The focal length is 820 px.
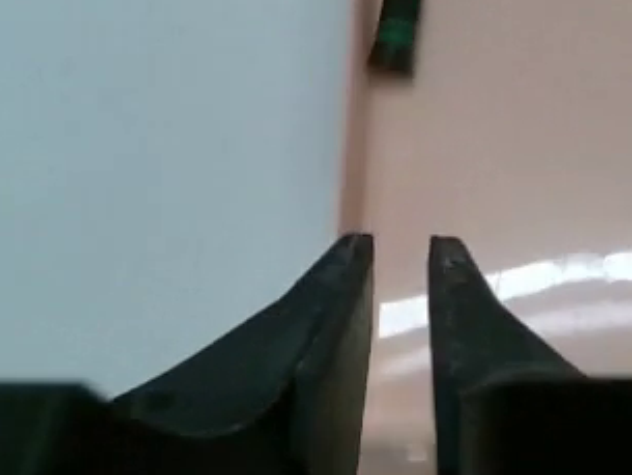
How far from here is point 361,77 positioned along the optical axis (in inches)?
11.77

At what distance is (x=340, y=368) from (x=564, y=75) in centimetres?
23.5

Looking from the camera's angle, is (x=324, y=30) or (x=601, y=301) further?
(x=324, y=30)

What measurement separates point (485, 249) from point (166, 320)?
0.895 feet

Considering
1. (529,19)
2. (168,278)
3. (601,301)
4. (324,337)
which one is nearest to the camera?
(324,337)

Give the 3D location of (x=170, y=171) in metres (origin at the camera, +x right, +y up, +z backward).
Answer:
(-0.092, 0.044, -0.542)

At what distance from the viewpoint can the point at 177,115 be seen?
55.3 centimetres

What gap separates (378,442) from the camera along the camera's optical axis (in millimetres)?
269

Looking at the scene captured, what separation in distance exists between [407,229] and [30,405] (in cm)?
26.6

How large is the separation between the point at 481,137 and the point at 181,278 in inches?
10.55

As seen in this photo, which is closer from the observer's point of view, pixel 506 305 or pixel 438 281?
pixel 438 281

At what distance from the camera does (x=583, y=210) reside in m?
0.287

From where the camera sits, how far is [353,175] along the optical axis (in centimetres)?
28.5

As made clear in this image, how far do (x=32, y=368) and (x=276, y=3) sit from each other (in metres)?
0.281

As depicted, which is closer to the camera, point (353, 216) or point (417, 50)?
point (353, 216)

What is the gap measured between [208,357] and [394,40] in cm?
23.1

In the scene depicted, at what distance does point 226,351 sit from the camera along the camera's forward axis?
0.095 metres

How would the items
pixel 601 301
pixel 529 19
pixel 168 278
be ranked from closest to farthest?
pixel 601 301 < pixel 529 19 < pixel 168 278

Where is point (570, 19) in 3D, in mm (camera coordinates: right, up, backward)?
(101, 86, -308)

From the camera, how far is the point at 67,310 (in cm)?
52.9

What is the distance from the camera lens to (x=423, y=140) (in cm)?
30.6

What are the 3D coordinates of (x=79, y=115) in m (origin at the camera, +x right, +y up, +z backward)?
(-0.157, 0.083, -0.567)

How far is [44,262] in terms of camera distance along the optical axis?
21.31 inches
